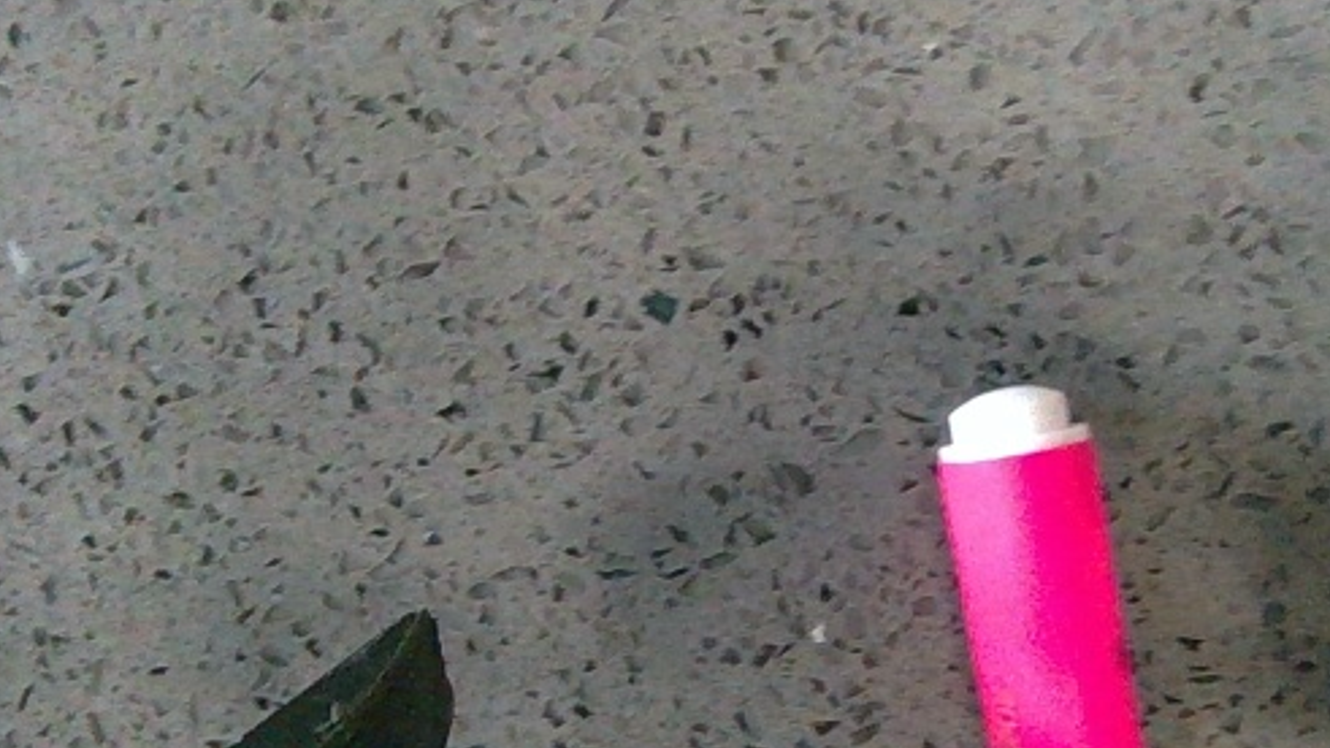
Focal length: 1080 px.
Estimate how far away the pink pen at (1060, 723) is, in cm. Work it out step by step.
Physical size ≈ 1.4 cm
Opposite edges: (990, 735), (1137, 710)
Size in pixels = √((1137 − 990)² + (735 − 710)²) = 149 px
Distance = focal length × physical size / size in pixels = 1080 × 1.4 / 149 = 10.1 cm
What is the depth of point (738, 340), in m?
0.116
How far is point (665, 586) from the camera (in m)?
0.117
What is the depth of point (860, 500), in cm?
11.5
